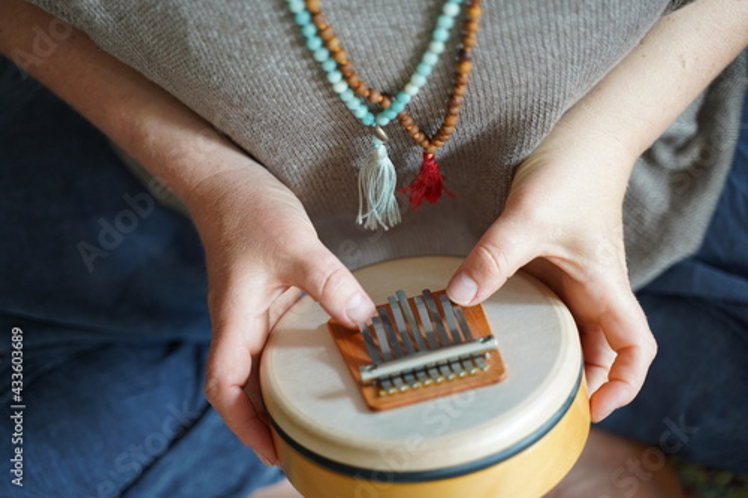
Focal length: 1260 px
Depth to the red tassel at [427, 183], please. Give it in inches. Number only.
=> 31
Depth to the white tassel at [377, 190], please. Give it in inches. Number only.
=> 30
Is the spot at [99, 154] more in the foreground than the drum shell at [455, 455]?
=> no
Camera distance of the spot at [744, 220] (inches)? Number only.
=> 35
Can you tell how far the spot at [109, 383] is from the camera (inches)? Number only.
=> 36
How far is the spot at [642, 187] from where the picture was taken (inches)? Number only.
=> 35
